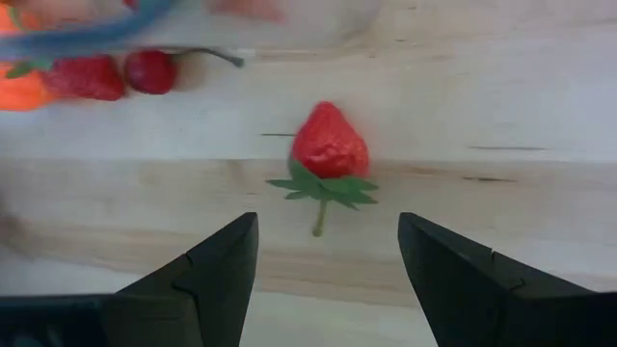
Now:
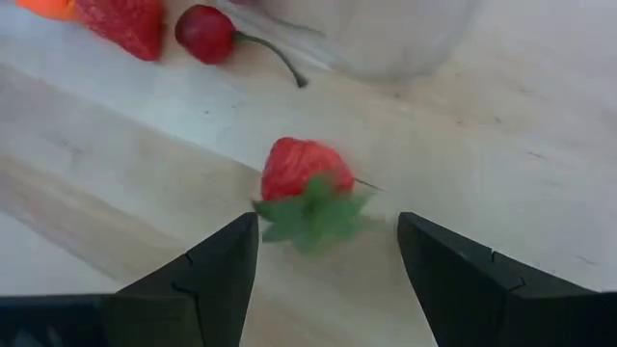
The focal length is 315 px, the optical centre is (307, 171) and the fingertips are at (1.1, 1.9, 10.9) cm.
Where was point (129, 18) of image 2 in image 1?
[86, 74]
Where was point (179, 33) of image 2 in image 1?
[129, 79]
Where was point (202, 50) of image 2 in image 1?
[153, 87]
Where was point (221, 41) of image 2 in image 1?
[163, 74]
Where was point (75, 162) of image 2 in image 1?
[109, 208]
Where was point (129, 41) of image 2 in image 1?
[96, 92]
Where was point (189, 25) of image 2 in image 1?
[134, 72]
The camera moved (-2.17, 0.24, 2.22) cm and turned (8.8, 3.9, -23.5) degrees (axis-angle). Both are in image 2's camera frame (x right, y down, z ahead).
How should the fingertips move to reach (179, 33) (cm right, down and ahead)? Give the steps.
Same point in image 1: (129, 79)
Lens distortion: small
With the camera's turn undone = (129, 79) rotated by (-8.8, -3.9, 23.5) degrees = (152, 60)
Shift in x = 152 - 179 = -27 px
Pixels from centre = 152 - 307 = -155 px
Depth = (focal length · move right - pixels from centre · move ahead) / shift = (315 · (-2.17) - (-155) · 2.22) / (-27) = (-683.55 - (-344.1)) / (-27) = -339.45 / (-27) = 12.6 cm
Right of the camera = (x - centre x) · depth / focal length = (179 - 307) · 12.6 / 315 = -5.1 cm
Down from the camera = (y - centre y) · depth / focal length = (33 - 171) · 12.6 / 315 = -5.5 cm
From the fingertips = (right, down, depth) - fingertips = (-5.1, -5.5, 12.6) - (1.1, 1.9, 10.9) = (-6.2, -7.4, 1.7) cm
Would closing now pinch that exact spot? no
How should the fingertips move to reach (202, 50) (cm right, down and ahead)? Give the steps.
Same point in image 1: (153, 87)
Lens distortion: small
With the camera's turn undone = (153, 87) rotated by (-8.8, -3.9, 23.5) degrees = (170, 77)
Shift in x = 170 - 202 = -32 px
Pixels from centre = 170 - 307 = -137 px
Depth = (focal length · move right - pixels from centre · move ahead) / shift = (315 · (-2.17) - (-137) · 2.22) / (-32) = (-683.55 - (-304.14)) / (-32) = -379.41 / (-32) = 11.9 cm
Right of the camera = (x - centre x) · depth / focal length = (202 - 307) · 11.9 / 315 = -4.0 cm
Down from the camera = (y - centre y) · depth / focal length = (50 - 171) · 11.9 / 315 = -4.6 cm
From the fingertips = (right, down, depth) - fingertips = (-4.0, -4.6, 11.9) - (1.1, 1.9, 10.9) = (-5.1, -6.5, 1.0) cm
Would closing now pinch that exact spot? no
